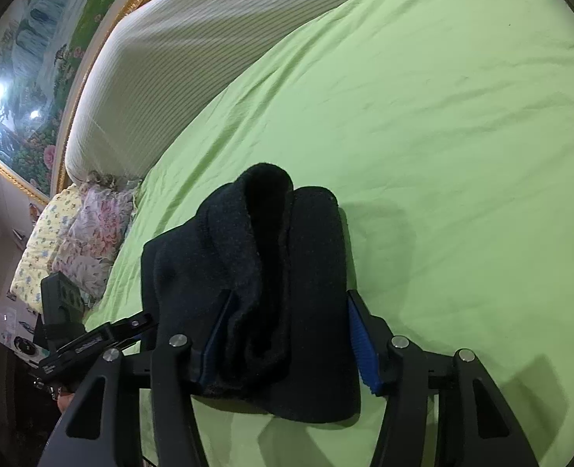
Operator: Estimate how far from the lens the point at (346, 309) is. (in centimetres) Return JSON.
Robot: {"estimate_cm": 10.6}
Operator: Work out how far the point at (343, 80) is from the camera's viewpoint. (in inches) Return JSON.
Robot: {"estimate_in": 8.5}
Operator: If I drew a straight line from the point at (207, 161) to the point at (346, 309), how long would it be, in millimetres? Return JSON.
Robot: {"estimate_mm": 349}
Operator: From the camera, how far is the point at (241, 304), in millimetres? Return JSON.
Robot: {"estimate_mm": 102}
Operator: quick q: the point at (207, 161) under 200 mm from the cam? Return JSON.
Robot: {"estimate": false}
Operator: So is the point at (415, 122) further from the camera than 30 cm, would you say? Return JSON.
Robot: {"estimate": false}
